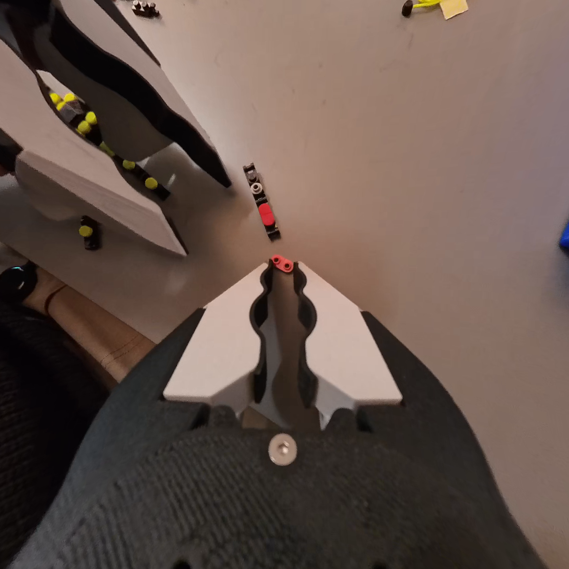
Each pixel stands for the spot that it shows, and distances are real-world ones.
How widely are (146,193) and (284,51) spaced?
0.481 ft

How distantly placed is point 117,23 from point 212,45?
95mm

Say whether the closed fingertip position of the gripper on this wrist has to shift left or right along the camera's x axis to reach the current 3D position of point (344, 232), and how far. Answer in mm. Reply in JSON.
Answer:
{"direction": "right", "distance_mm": 39}

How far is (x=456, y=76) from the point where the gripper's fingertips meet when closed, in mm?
169

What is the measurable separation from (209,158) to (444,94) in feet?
0.528

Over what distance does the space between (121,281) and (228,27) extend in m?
0.209

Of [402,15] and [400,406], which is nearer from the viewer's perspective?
[400,406]

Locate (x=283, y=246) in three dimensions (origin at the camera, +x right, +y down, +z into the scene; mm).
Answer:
(0, -26, 160)

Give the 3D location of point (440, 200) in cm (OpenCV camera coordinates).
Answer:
(9.9, -5.4, 15.2)

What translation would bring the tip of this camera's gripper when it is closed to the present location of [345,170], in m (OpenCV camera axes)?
(0.041, -0.062, 0.008)

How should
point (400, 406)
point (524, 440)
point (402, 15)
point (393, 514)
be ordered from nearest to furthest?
point (393, 514) < point (400, 406) < point (524, 440) < point (402, 15)

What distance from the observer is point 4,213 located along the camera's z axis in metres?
0.186

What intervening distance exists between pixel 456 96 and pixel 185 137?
0.578ft

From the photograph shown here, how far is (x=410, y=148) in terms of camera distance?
0.158 metres

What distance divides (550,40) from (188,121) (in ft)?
0.775

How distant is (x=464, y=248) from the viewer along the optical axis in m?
0.147

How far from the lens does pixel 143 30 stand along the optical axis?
0.192 metres

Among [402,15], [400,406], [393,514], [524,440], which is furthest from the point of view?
[402,15]

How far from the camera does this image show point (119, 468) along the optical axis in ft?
0.164

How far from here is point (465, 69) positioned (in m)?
0.159

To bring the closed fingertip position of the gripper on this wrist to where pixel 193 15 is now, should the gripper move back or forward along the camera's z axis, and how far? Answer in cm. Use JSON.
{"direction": "forward", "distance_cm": 3.6}

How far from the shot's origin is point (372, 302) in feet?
0.490

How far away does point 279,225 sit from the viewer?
16.2cm

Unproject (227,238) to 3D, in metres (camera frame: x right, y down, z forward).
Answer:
(-0.039, -0.032, 0.165)

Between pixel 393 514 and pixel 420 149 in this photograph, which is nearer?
pixel 393 514

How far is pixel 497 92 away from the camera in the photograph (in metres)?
0.155

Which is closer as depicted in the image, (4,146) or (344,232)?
(4,146)
